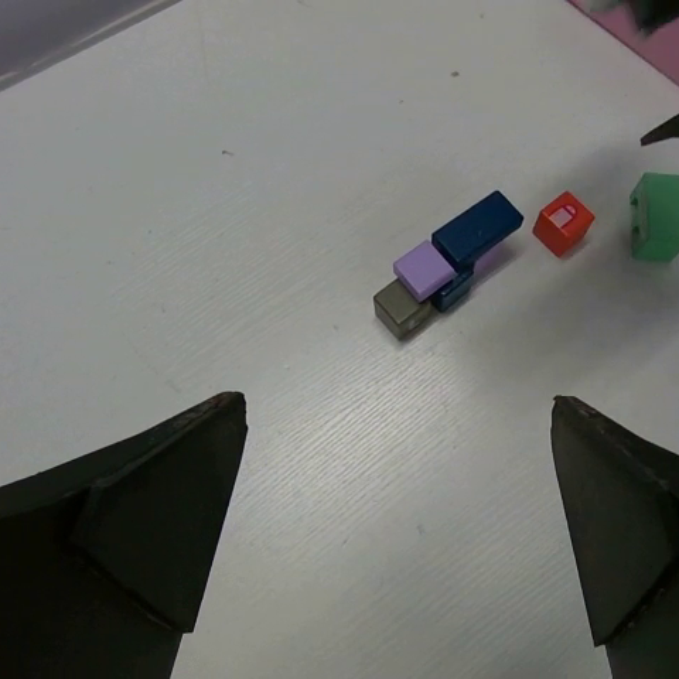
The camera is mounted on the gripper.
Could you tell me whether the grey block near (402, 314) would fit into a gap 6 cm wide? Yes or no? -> yes
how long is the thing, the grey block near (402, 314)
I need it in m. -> ~0.039 m
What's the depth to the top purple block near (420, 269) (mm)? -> ~370 mm
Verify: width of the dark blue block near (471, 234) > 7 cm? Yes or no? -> no
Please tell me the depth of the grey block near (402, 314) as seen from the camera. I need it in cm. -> ~37.5 cm
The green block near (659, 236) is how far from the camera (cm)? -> ~39.8 cm
